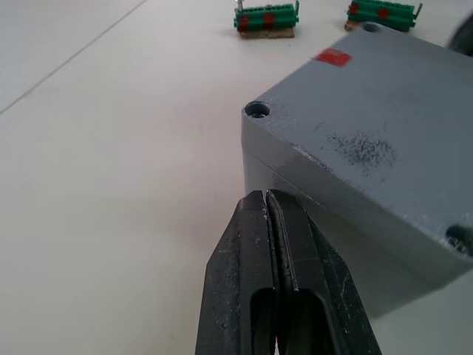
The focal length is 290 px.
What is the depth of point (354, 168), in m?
0.074
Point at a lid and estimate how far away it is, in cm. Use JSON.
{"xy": [369, 111], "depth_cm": 8.7}
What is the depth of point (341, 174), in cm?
7.3
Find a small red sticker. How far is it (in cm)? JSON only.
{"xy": [332, 56], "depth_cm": 10.4}
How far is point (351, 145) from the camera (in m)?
0.079
